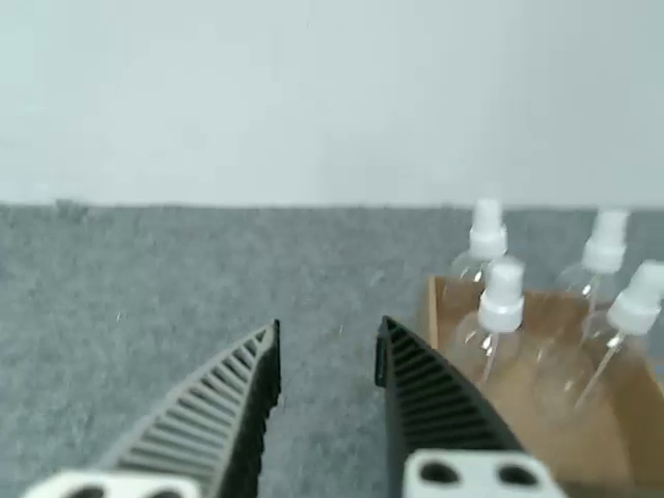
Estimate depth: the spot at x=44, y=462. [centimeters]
around 28 centimeters
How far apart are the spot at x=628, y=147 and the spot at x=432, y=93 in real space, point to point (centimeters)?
around 23 centimeters
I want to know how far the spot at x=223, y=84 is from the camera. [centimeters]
around 45 centimeters
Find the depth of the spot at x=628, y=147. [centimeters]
around 50 centimeters
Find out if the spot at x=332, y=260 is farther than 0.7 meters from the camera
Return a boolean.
false
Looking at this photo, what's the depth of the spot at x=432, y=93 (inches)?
around 18 inches
